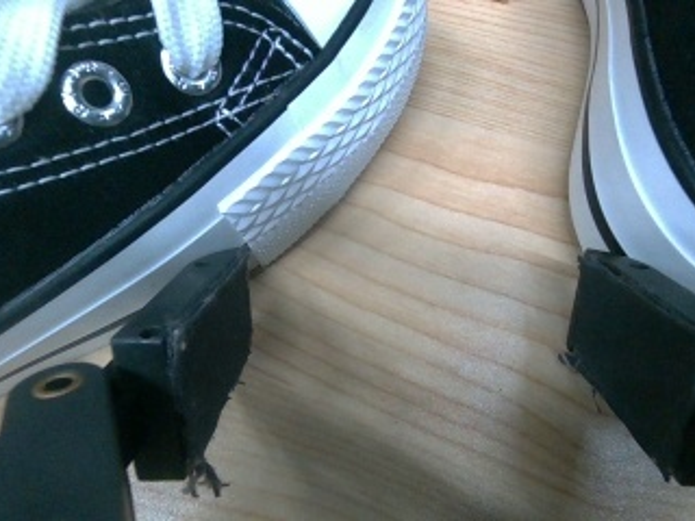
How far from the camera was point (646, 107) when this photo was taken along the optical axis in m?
0.09

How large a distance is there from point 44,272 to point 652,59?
0.12 metres

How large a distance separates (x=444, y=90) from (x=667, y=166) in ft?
0.25

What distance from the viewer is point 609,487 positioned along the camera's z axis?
89 mm

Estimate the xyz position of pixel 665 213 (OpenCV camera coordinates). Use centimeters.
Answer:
(5.6, -0.8, 8.1)

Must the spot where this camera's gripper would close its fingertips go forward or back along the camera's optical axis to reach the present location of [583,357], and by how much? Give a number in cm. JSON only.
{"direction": "back", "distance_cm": 2.6}

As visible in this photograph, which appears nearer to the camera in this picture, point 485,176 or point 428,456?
point 428,456

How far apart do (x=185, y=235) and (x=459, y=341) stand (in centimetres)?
6.1

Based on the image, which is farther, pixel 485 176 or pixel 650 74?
pixel 485 176

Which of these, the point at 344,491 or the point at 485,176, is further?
the point at 485,176

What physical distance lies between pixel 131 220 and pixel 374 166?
67 mm

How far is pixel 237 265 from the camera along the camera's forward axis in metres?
0.08

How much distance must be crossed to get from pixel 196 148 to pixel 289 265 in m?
0.04

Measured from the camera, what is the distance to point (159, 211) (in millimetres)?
82

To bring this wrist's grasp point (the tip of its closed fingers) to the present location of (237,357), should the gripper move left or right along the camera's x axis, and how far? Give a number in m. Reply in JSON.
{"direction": "left", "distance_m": 0.033}

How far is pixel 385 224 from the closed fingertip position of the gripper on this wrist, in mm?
18

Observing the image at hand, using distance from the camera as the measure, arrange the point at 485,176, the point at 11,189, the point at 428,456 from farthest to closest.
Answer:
the point at 485,176
the point at 428,456
the point at 11,189

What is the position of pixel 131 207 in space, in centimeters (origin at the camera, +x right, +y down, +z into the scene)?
(-3.6, -0.9, 8.0)

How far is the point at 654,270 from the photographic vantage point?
3.06 inches

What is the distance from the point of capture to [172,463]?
0.07 meters

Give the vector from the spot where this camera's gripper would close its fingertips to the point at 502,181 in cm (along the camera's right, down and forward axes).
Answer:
(2.9, -2.8, 1.3)

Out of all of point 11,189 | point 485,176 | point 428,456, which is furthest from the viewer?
point 485,176

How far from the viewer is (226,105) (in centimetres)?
8.4

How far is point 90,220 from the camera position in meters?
0.08

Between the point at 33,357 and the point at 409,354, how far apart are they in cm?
7.4

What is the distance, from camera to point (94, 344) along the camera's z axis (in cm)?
8.9

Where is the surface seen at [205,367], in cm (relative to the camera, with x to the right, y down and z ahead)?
(-2.1, 1.6, 7.1)
